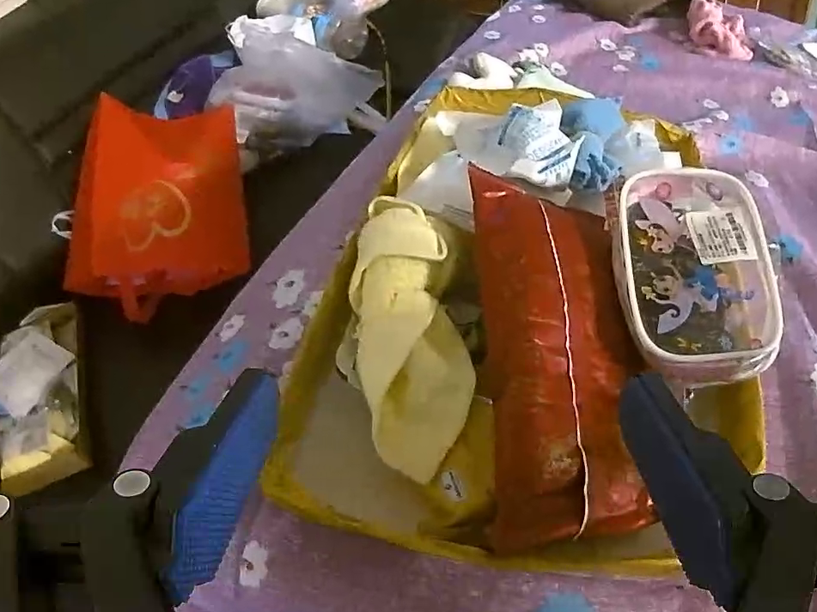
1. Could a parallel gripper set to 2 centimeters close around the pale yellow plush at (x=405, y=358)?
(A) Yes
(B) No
(B) No
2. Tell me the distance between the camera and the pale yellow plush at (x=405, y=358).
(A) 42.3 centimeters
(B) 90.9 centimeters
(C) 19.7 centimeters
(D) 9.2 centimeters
(C) 19.7 centimeters
